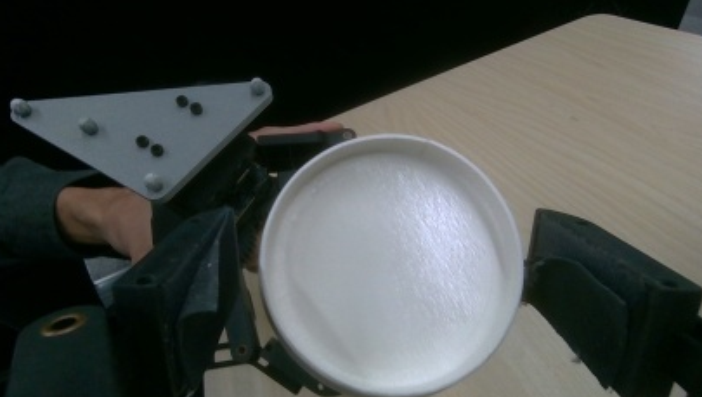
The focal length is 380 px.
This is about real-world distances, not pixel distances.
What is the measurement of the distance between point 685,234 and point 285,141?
274mm

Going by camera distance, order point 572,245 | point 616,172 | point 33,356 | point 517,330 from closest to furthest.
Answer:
point 33,356 < point 572,245 < point 517,330 < point 616,172

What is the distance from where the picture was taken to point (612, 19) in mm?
500

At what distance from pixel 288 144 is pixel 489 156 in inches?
9.25

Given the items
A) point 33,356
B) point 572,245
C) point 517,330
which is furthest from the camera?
point 517,330

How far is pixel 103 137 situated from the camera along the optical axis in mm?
128

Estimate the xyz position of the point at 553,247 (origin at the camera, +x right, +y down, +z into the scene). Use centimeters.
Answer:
(4.5, 1.1, 8.4)

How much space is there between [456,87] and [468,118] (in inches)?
2.87

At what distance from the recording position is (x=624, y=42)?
0.454 m

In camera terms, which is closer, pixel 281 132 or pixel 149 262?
pixel 149 262

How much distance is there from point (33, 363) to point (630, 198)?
35.1 centimetres

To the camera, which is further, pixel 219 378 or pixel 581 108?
pixel 581 108

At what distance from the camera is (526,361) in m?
0.222

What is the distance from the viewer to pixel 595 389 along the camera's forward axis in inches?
8.02

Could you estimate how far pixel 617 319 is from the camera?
66mm

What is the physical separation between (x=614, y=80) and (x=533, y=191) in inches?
7.72

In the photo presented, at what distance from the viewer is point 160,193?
0.405 ft

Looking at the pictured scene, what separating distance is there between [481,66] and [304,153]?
1.252 feet

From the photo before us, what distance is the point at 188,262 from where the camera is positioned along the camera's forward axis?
0.229ft

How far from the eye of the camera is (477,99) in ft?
1.437

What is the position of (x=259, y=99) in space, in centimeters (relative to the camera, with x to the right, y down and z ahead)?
(-3.4, -3.6, 13.8)

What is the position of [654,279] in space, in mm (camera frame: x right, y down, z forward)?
(50, 13, 62)

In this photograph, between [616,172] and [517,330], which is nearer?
[517,330]
